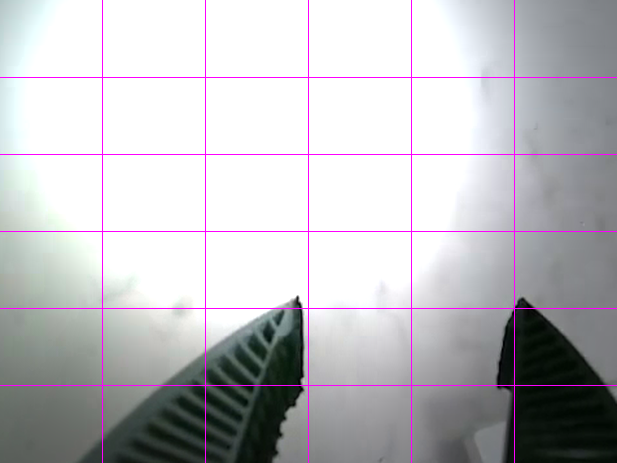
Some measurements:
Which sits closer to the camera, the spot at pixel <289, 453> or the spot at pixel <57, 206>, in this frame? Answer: the spot at pixel <289, 453>
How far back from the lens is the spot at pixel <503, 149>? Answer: 18.8 cm
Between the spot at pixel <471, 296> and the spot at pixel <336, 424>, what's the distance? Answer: 5.4 cm
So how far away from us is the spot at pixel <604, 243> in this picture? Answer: 17.5 cm
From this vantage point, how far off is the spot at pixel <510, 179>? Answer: 18.4 cm
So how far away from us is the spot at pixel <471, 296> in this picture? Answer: 17.5 cm
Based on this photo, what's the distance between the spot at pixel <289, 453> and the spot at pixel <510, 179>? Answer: 10.5 cm
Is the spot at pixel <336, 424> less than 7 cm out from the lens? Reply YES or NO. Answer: NO
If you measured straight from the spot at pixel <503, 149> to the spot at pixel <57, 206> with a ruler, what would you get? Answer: 15.0 cm
